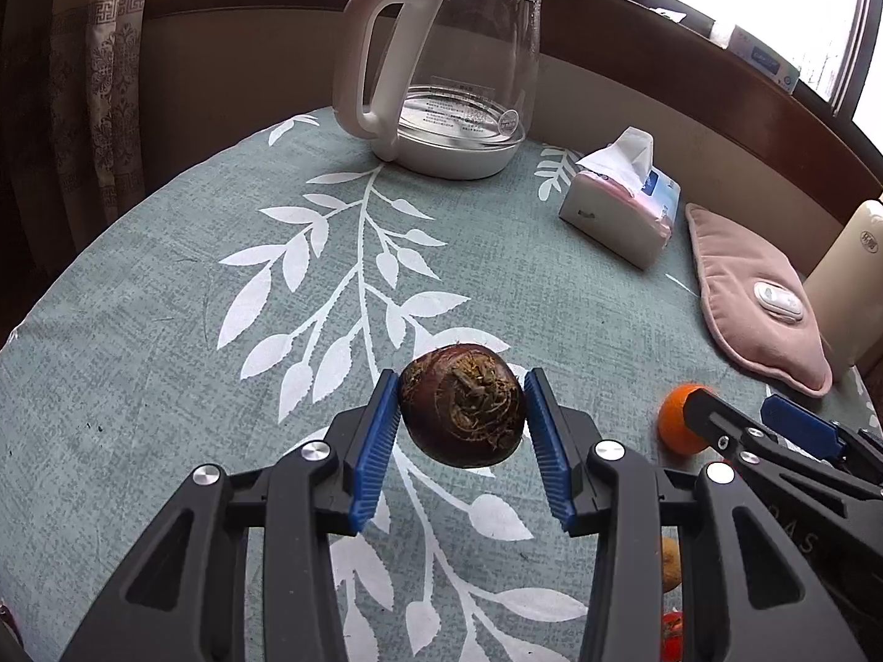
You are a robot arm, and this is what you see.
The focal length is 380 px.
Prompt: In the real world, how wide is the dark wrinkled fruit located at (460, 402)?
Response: around 3.7cm

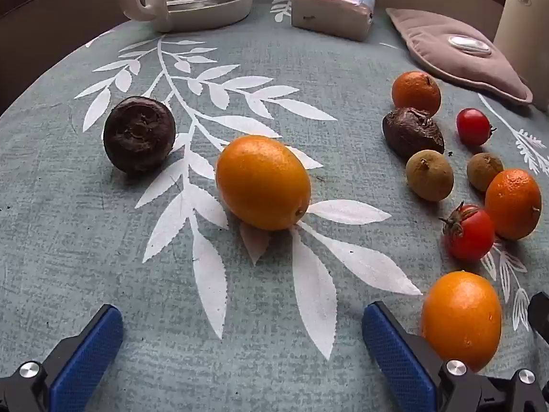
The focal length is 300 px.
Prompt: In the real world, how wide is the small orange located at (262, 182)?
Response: around 4.2cm

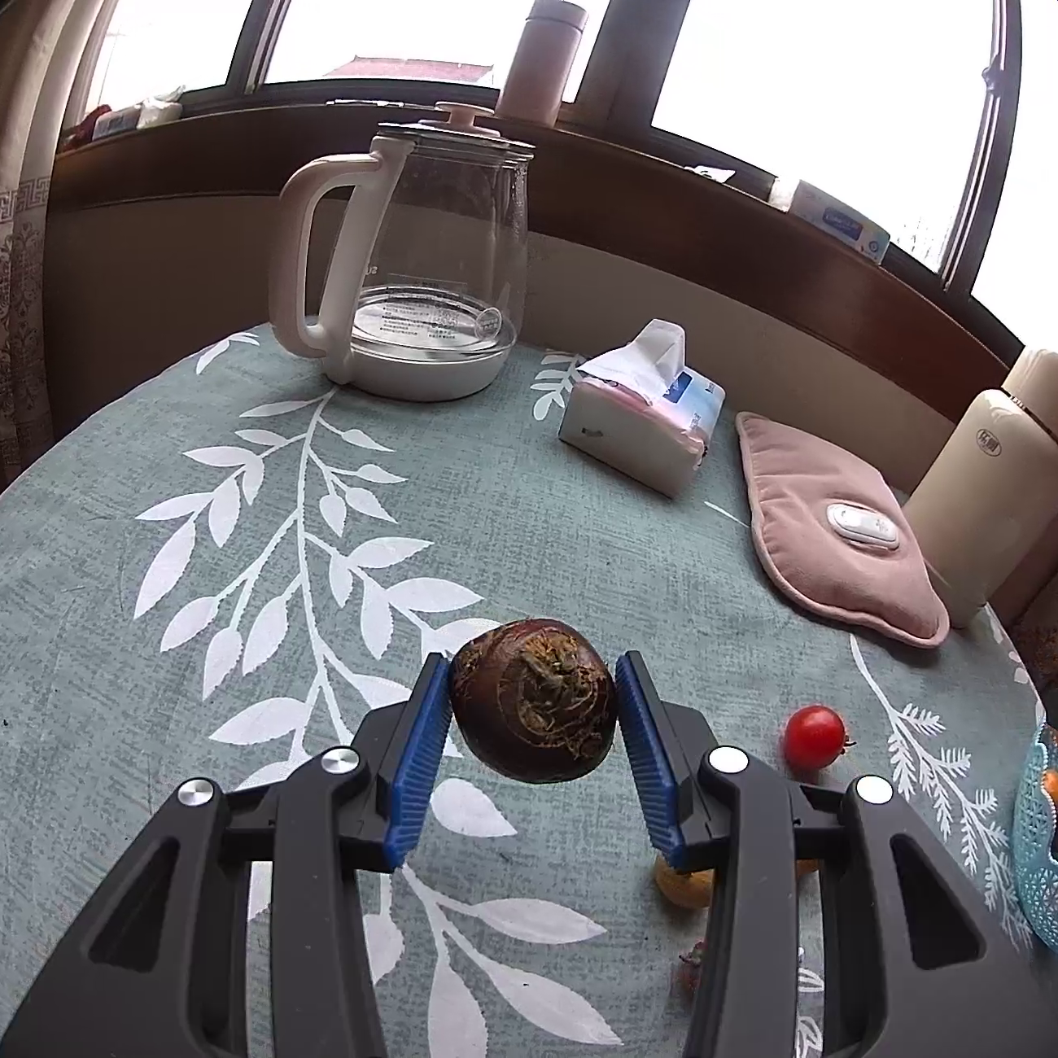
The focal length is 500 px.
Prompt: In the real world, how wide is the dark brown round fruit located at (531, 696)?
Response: around 3.6cm

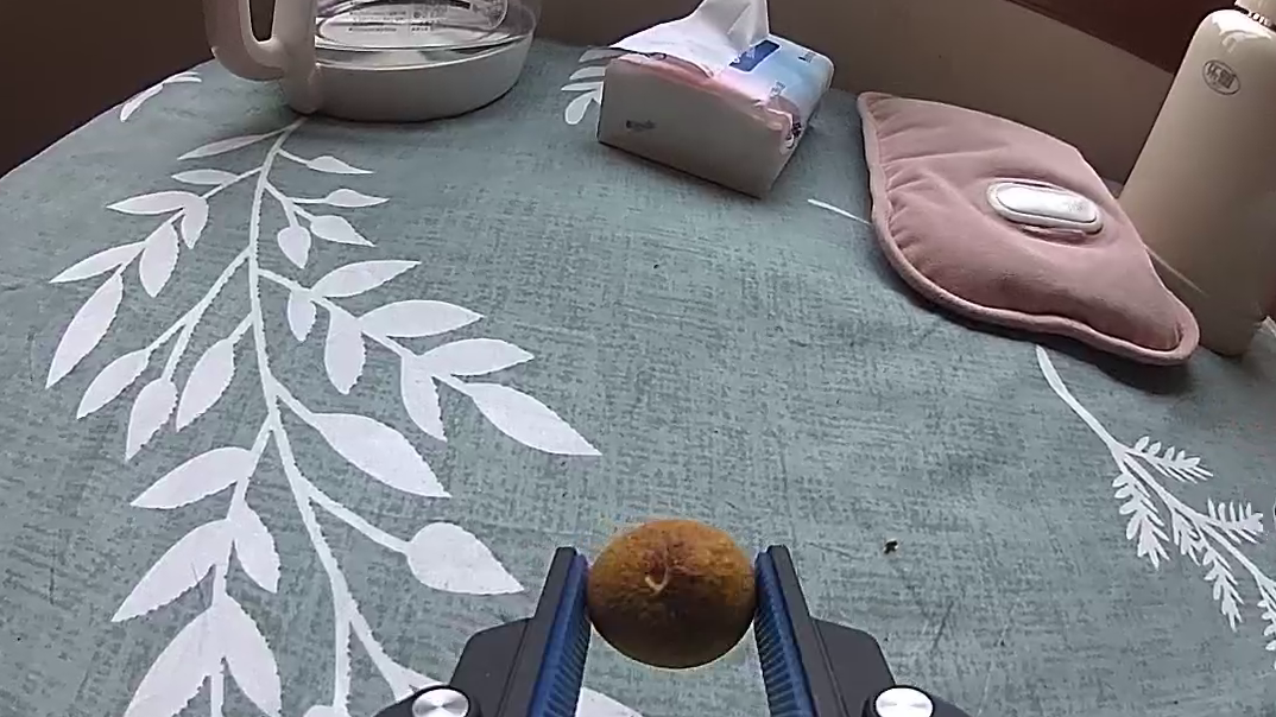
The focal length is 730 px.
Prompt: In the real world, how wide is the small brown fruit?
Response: around 2.6cm

